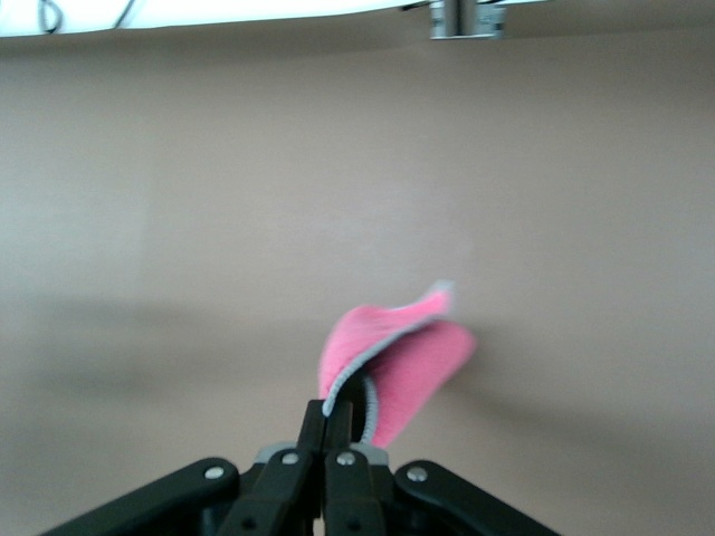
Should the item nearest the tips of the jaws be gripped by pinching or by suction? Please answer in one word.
Pinching

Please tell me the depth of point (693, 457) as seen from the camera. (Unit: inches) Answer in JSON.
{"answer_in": 17.3}

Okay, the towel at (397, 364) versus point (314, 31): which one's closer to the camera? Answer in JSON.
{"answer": "towel at (397, 364)"}

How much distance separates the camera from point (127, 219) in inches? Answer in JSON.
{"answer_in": 24.9}

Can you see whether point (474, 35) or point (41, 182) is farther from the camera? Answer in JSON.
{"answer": "point (41, 182)"}

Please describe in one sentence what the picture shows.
A black gripper holds a folded pink cloth with grey edging in front of a plain beige-grey surface, with a bright strip and a metal fitting visible at the top.

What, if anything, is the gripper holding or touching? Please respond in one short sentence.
The gripper is holding a pink cloth with a grey edge.

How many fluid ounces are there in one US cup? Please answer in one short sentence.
One US cup contains eight US fluid ounces.

